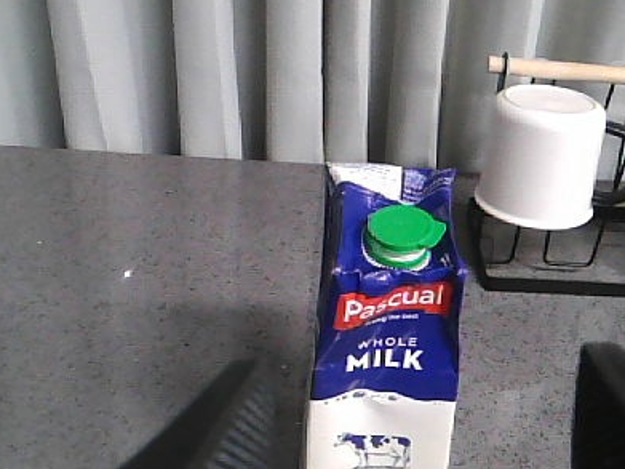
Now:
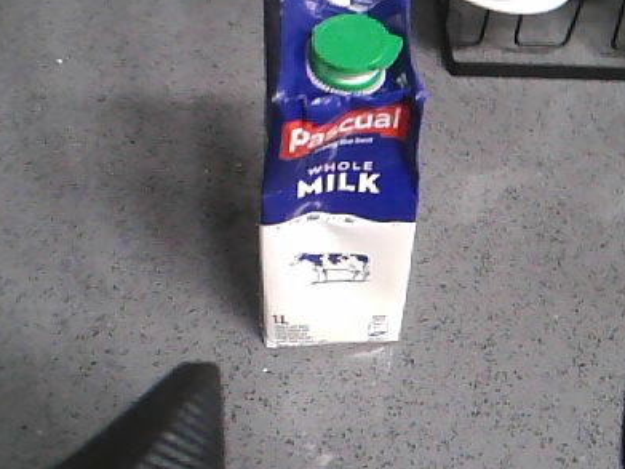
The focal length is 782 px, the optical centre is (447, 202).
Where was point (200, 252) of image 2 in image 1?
hidden
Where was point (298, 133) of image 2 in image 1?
[352, 304]
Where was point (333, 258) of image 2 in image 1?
[375, 440]
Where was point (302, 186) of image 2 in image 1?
[351, 360]
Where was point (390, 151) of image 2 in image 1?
[434, 327]
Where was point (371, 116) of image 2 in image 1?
[417, 292]
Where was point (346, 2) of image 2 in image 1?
[396, 197]
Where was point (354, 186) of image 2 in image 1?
[398, 362]
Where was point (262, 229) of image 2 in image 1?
[311, 405]
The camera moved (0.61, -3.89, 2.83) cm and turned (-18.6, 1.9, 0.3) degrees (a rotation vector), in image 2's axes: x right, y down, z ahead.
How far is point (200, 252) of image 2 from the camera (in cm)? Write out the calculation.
Match in image 1: hidden, so can't triangulate
Depth ≈ 46.8 cm
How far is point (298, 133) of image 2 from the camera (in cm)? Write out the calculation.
Match in image 1: (352, 304)
Lens distortion: small
Corrected for the turn = (352, 304) rotated by (18.6, -1.9, -0.3) degrees = (324, 48)
Parallax in y = 48 - 133 = -85 px
Pixels from centre = 48 - 202 = -154 px
Depth = (focal length · move down - pixels from centre · move ahead) / parallax = (782 · (-3.89) - (-154) · 2.83) / (-85) = (-3041.98 - (-435.82)) / (-85) = -2606.16 / (-85) = 30.7 cm
